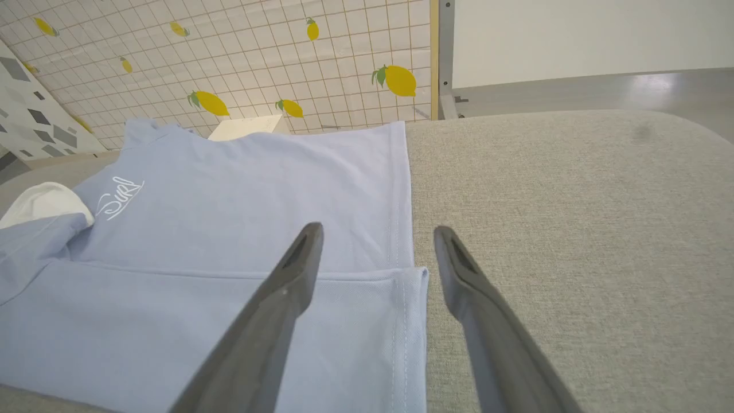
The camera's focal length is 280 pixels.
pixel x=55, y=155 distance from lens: 113.6 centimetres.
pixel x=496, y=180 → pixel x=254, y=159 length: 26.7 centimetres.
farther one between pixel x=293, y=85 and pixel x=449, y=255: Pixel x=293, y=85.
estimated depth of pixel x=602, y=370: 14.6 centimetres.
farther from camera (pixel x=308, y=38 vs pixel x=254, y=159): Pixel x=308, y=38.
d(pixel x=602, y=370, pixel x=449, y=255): 13.0 centimetres.
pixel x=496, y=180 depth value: 25.0 centimetres.
